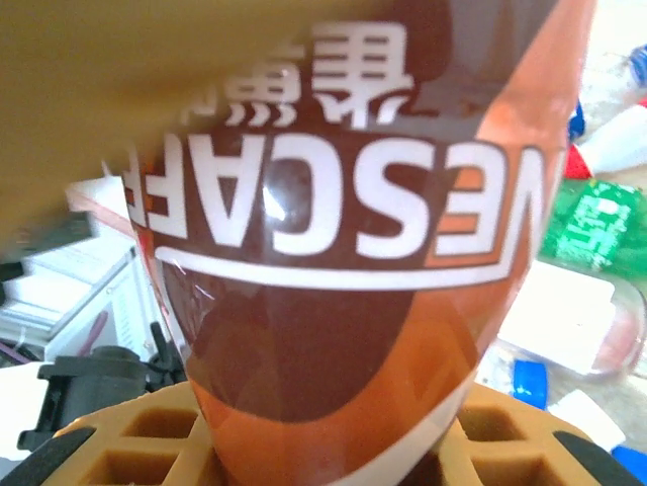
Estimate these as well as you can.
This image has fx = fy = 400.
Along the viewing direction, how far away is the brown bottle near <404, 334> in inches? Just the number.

1.9

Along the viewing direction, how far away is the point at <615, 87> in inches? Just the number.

12.9

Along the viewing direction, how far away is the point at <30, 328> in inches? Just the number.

23.9

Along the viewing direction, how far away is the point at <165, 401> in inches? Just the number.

2.8

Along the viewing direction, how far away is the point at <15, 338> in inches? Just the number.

22.8

